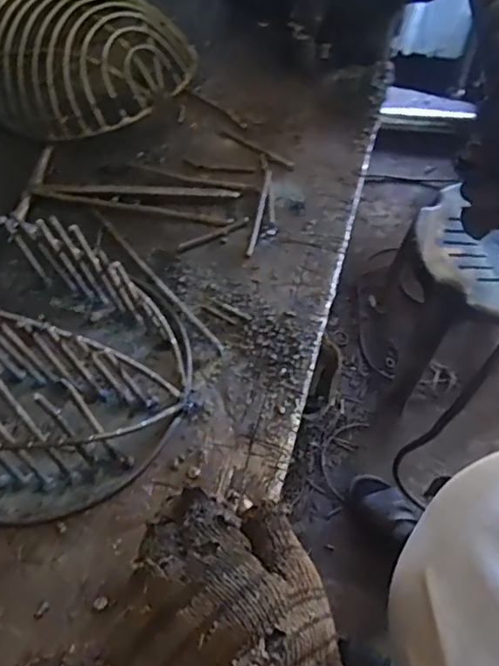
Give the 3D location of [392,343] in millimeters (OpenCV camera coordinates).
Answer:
(359, 25, 1438)

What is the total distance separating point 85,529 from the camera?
0.423 metres

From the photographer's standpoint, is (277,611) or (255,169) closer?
(277,611)

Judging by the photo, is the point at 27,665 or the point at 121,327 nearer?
the point at 27,665

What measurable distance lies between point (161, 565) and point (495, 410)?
1.184 meters

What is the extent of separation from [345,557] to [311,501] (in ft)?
0.419

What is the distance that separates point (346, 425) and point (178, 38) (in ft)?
3.117

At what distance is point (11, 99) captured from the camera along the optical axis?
0.617 meters

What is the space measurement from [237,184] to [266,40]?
248 mm

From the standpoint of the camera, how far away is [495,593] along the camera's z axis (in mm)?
272

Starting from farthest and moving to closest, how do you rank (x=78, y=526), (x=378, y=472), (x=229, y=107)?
(x=378, y=472) → (x=229, y=107) → (x=78, y=526)

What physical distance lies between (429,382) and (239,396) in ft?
3.358

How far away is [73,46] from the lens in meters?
0.569

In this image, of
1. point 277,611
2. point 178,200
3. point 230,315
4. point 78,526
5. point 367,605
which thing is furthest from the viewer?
point 367,605

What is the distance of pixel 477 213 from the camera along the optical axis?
408 millimetres

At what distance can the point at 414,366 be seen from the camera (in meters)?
1.407

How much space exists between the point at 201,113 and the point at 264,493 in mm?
428

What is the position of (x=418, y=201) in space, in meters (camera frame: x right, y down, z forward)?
(0.503, -0.392, 1.677)

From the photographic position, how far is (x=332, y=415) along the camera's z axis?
136.5cm

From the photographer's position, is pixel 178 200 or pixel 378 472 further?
pixel 378 472

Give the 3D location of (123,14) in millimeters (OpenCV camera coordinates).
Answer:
(-132, -333, 580)

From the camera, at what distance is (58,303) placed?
20.83 inches

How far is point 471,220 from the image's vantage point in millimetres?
416
